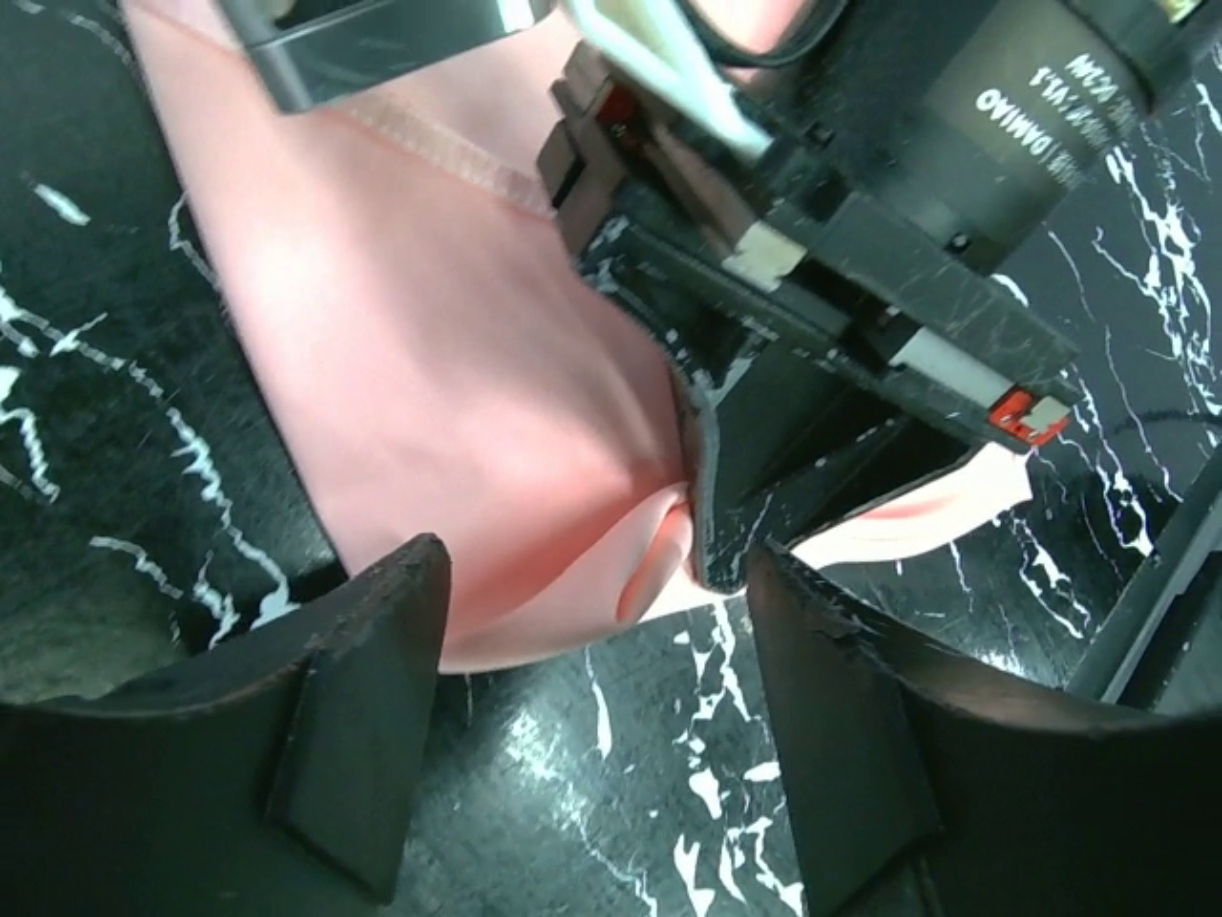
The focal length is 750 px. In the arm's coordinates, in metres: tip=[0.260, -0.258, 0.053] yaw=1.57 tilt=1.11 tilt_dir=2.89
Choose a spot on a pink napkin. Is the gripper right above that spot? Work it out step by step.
Pink napkin: pixel (455, 392)
Where the gripper would land: (535, 569)
Gap right in the image ≈ -0.022 m
Gap up in the image ≈ 0.042 m
Image right, in the arm's axes = (cos(yaw), sin(yaw)) = (cos(1.57), sin(1.57)) = (0.001, 1.000)
Image up, in the arm's axes = (-sin(yaw), cos(yaw)) = (-1.000, 0.001)
Move = gap right · image right + gap up · image up = -0.022 · (0.001, 1.000) + 0.042 · (-1.000, 0.001) = (-0.042, -0.022) m
Target = tip + move = (0.260, -0.258) + (-0.042, -0.022) = (0.218, -0.280) m
Length of the move = √((-0.042)² + (-0.022)²) = 0.047 m
Lined up (within 0.02 m)? 0.047 ≥ 0.02, so no
